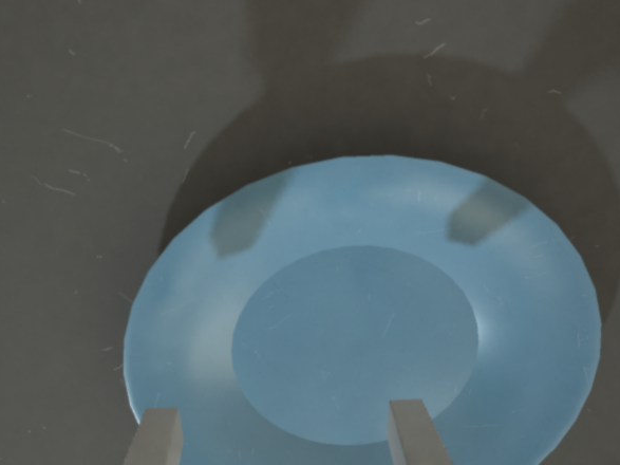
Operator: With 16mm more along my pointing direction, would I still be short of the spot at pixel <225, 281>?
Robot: Yes
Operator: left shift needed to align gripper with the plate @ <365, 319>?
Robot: No
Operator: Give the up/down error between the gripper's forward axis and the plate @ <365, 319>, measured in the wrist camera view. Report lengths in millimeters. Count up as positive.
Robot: 5
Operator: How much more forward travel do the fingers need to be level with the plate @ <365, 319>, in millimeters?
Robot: 41
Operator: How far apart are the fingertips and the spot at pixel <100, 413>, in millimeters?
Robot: 98
